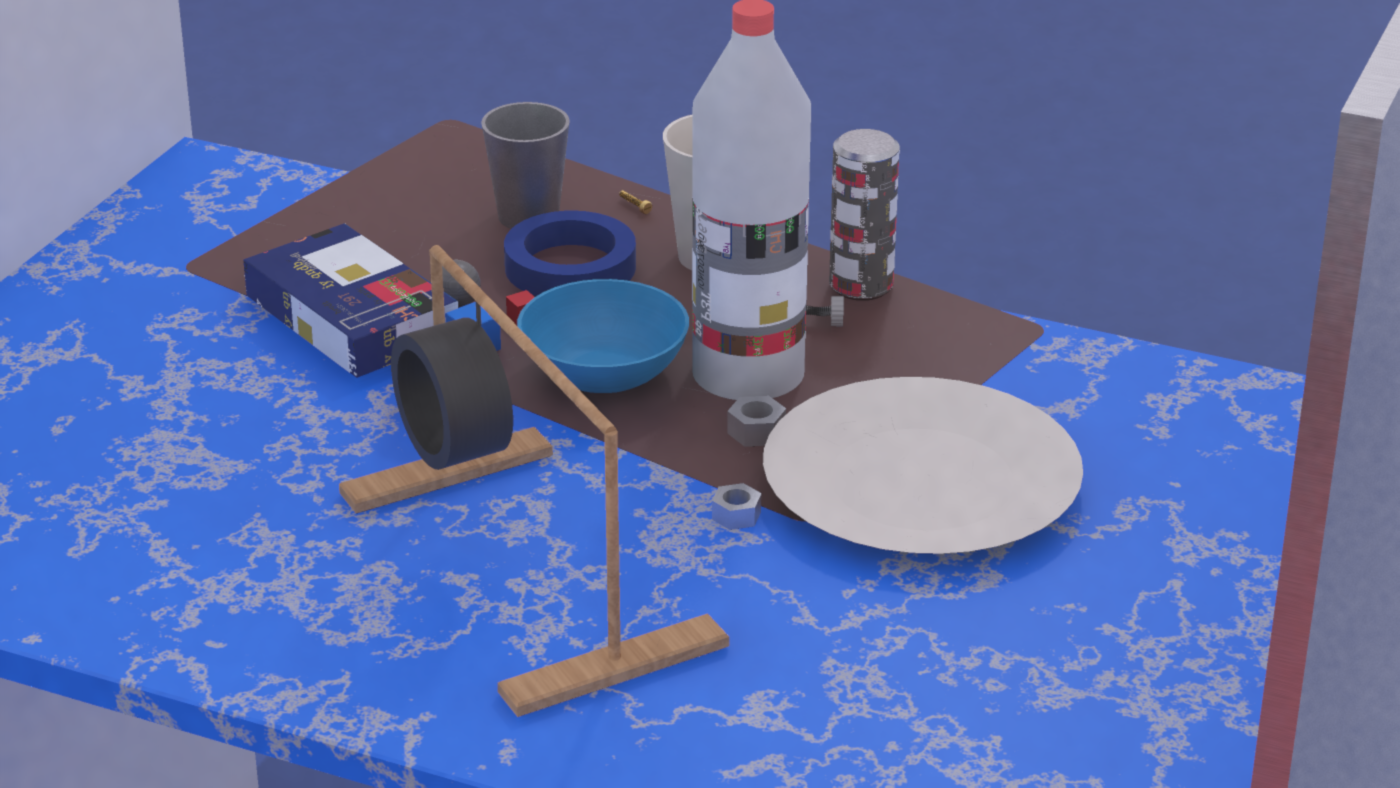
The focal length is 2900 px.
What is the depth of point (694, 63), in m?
4.51
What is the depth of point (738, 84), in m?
2.12
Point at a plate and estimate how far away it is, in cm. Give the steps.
Pixel: (923, 465)
Edge pixels: (763, 465), (1081, 465)
Apparent size = 1081 - 763 = 318 px
Physical size ~ 23.4 cm
Depth = focal length * physical size / apparent size = 2900 * 23.4 / 318 = 213.4 cm
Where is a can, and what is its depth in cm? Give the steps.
Pixel: (863, 214)
Edge pixels: (860, 300), (867, 129)
Apparent size = sqrt((867 - 860)**2 + (300 - 129)**2) = 171 px
Physical size ~ 14.1 cm
Depth = focal length * physical size / apparent size = 2900 * 14.1 / 171 = 239.1 cm
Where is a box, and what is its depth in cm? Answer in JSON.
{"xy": [342, 296], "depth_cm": 230.3}
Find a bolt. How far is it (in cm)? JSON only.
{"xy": [831, 311], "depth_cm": 232.5}
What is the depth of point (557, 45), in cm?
456.1
